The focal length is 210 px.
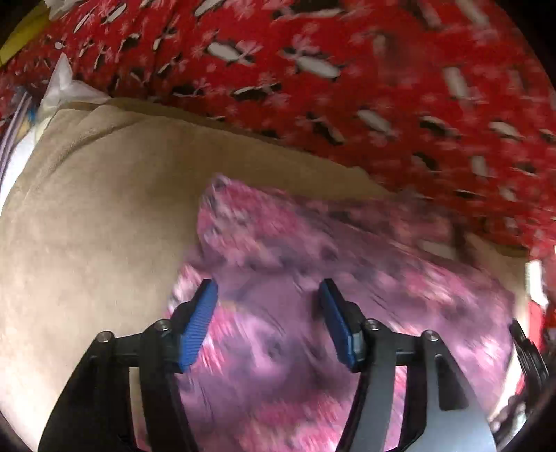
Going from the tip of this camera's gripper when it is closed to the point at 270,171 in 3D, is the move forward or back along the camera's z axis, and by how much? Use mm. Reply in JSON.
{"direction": "forward", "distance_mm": 47}

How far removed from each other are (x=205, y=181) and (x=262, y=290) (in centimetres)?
9.6

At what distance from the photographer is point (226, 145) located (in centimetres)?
18.1

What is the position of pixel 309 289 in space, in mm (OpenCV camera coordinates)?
(24, 37, 125)

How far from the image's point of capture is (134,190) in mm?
147

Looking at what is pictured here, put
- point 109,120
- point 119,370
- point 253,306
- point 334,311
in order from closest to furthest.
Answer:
point 119,370 → point 334,311 → point 253,306 → point 109,120

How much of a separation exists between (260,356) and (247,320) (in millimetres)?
23

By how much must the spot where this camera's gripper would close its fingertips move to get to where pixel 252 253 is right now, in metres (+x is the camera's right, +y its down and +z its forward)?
(-0.011, -0.019, 0.003)

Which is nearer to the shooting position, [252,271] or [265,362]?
[265,362]

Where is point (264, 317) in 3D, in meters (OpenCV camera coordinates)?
(-0.003, 0.050, 0.112)

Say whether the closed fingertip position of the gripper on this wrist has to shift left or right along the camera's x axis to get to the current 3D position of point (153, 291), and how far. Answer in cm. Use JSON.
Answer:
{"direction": "left", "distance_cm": 7.6}

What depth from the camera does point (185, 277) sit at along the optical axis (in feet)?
0.393

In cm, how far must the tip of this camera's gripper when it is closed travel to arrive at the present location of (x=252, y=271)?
1.4

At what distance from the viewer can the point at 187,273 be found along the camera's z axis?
12.1 cm

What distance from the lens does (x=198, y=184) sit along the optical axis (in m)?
0.160

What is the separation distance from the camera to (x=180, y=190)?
0.507 ft

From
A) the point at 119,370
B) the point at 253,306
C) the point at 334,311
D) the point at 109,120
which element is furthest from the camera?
the point at 109,120

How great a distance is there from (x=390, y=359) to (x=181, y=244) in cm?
13.4

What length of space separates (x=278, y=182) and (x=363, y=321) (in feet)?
0.416

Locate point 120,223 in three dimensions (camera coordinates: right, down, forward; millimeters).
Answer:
(-114, -4, 133)

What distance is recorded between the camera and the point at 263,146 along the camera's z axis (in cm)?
18.8

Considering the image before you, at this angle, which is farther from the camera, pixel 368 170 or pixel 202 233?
pixel 368 170

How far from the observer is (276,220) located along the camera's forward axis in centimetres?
14.6

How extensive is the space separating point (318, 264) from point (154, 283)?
0.109 metres

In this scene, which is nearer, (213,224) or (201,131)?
(213,224)

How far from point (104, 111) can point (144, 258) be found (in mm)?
204

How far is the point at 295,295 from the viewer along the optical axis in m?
0.122
